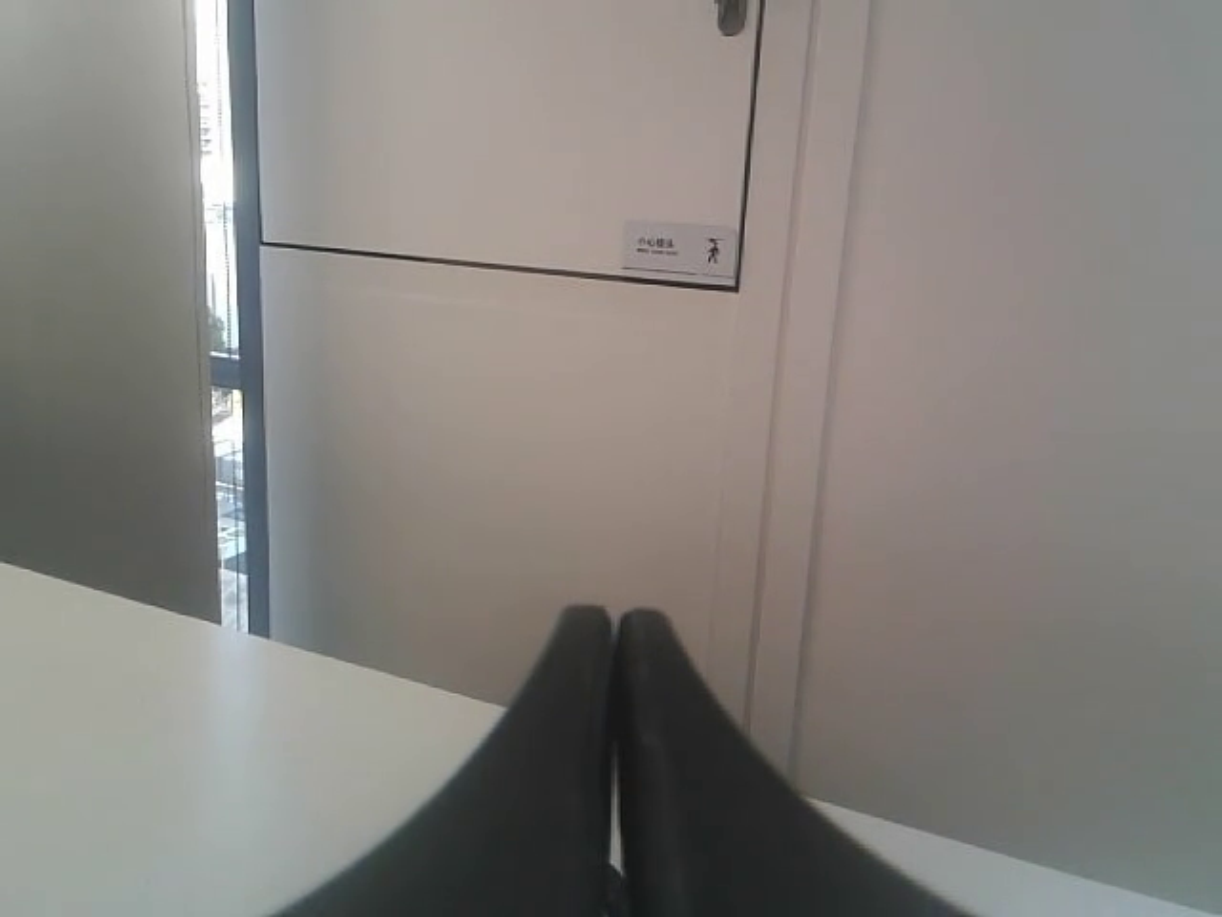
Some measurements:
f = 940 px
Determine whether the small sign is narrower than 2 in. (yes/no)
No

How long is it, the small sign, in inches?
5.9

